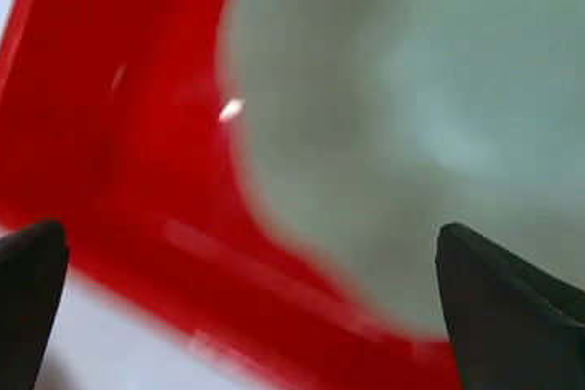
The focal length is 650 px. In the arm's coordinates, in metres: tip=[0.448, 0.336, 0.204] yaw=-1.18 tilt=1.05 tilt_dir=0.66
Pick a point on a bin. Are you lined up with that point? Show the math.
Bin: pixel (109, 109)
Where the gripper would land if it went straight down: (388, 234)
Offset right in the picture ≈ -0.173 m
Offset up in the picture ≈ 0.070 m
Picture right, in the arm's axes = (cos(yaw), sin(yaw)) = (cos(-1.18), sin(-1.18)) = (0.381, -0.925)
Picture up, in the arm's axes = (-sin(yaw), cos(yaw)) = (0.925, 0.381)
Move = offset right * picture right + offset up * picture up = -0.173 * (0.381, -0.925) + 0.070 * (0.925, 0.381) = (-0.001, 0.187) m
New position = tip + move = (0.448, 0.336) + (-0.001, 0.187) = (0.447, 0.523) m
Length of the move = sqrt((-0.001)^2 + 0.187^2) = 0.187 m
Lined up (within 0.02 m)? 0.187 >= 0.02, so no
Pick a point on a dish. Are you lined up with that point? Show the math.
Dish: pixel (506, 43)
Where the gripper would land if it went straight down: (388, 234)
Offset right in the picture ≈ 0.046 m
Offset up in the picture ≈ 0.083 m
Picture right, in the arm's axes = (cos(yaw), sin(yaw)) = (cos(-1.18), sin(-1.18)) = (0.381, -0.925)
Picture up, in the arm's axes = (-sin(yaw), cos(yaw)) = (0.925, 0.381)
Move = offset right * picture right + offset up * picture up = 0.046 * (0.381, -0.925) + 0.083 * (0.925, 0.381) = (0.094, -0.011) m
New position = tip + move = (0.448, 0.336) + (0.094, -0.011) = (0.542, 0.325) m
Length of the move = sqrt(0.094^2 + (-0.011)^2) = 0.095 m
Lined up (within 0.02 m)? 0.095 >= 0.02, so no
